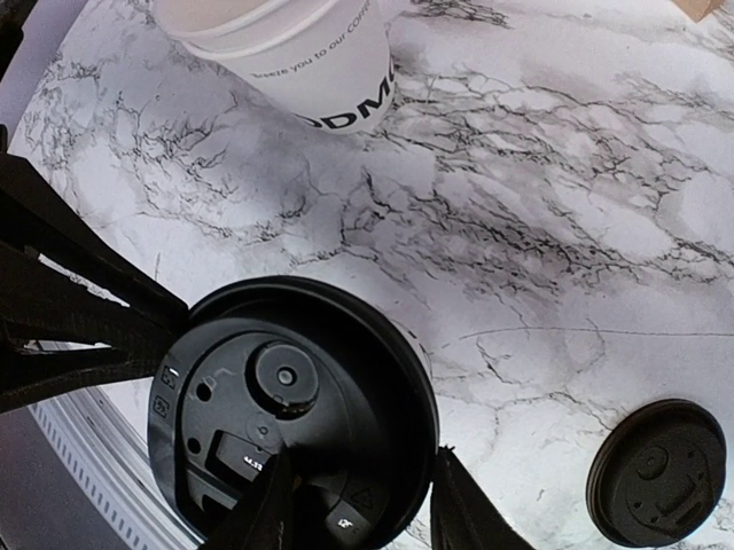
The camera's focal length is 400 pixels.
**Which side of the fingers is the black lid at (x=287, y=361) on, and how far over? Reply in plain English.**
0.7 in left.

**Must the end effector translate rightward to align with the lidless white cup at (x=322, y=65)? (yes/no)**
No

**Please report the distance between the lens and the lidless white cup at (x=322, y=65). Reply in plain English.**
The camera is 5.8 in from the lidless white cup at (x=322, y=65).

